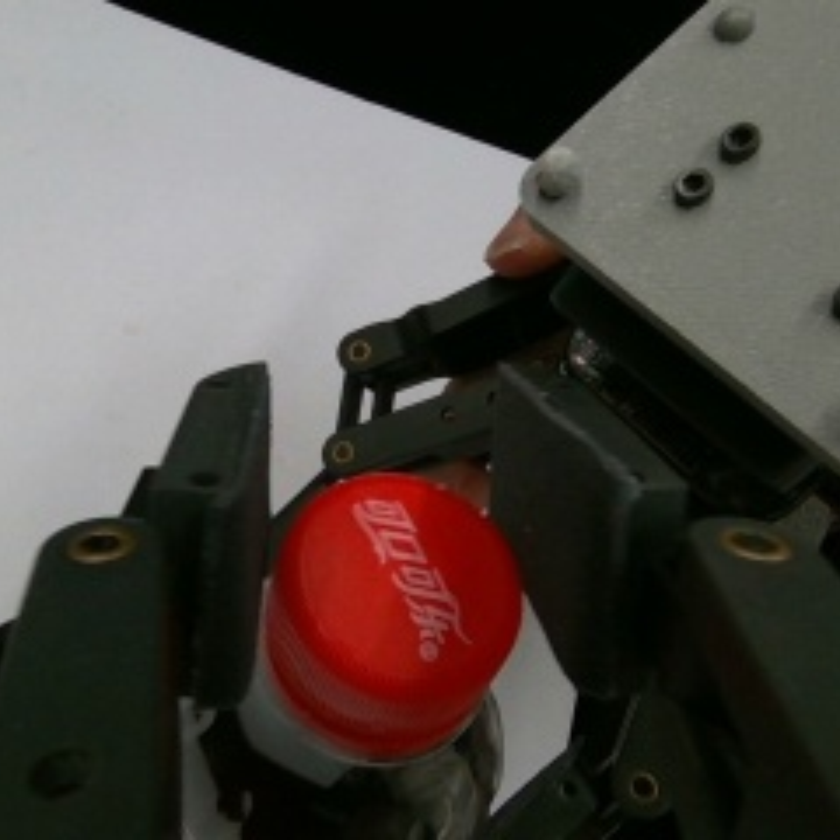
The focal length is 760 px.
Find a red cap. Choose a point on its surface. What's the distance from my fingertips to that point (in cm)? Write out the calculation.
Where the fingertips would meet: pixel (394, 470), depth ≈ 11.4 cm
Red cap: pixel (393, 621), depth ≈ 9.7 cm
Ahead = object depth - fingertip depth = 9.7 - 11.4 = -1.7 cm
Right of the fingertips ≈ -0.1 cm
Down from the fingertips ≈ 1.8 cm
Distance = √(ahead² + right² + down²) = √((-1.7)² + (-0.1)² + 1.8²) = 2.5 cm
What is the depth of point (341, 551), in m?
0.102
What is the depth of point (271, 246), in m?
0.386
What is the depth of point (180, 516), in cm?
7.7
